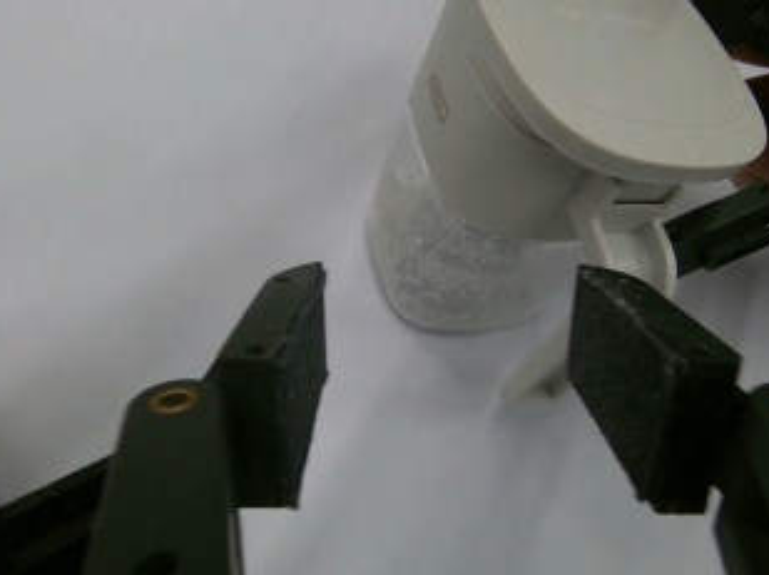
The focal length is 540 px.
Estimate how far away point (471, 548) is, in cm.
17.9
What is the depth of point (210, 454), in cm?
6.1
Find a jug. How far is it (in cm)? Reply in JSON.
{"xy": [516, 148], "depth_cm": 13.1}
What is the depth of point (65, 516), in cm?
6.6
